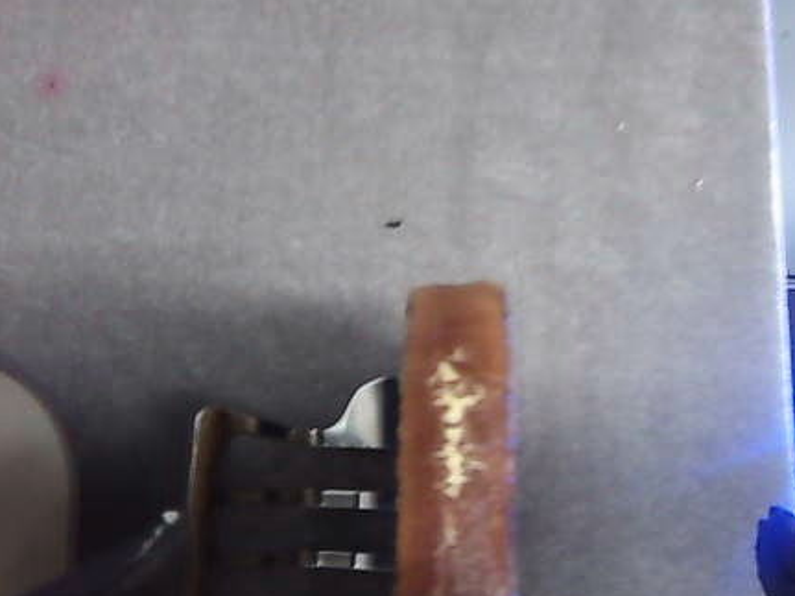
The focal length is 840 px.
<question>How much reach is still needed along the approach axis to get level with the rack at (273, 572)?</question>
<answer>10.9 centimetres</answer>
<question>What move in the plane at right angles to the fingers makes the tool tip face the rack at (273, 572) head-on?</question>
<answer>6.5 centimetres to the left, 8.0 centimetres down</answer>
